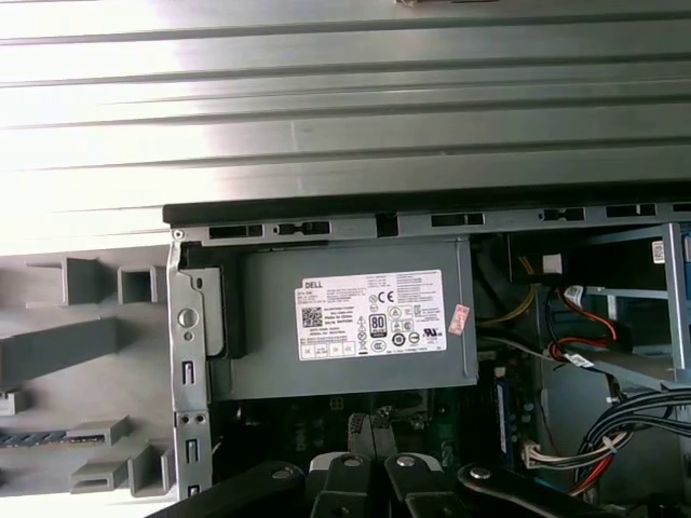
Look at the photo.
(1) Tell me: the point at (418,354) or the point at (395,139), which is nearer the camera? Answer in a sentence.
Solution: In the comparison between the point at (418,354) and the point at (395,139), the closer to the camera is the point at (418,354).
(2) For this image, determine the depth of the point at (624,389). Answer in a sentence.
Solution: The point at (624,389) appears at a camera distance of 328 mm.
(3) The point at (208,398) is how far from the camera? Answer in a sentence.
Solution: The camera is separated from the point at (208,398) by 211 mm.
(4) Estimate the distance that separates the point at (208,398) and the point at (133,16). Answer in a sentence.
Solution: The segment joining the point at (208,398) and the point at (133,16) has a length of 365 mm.
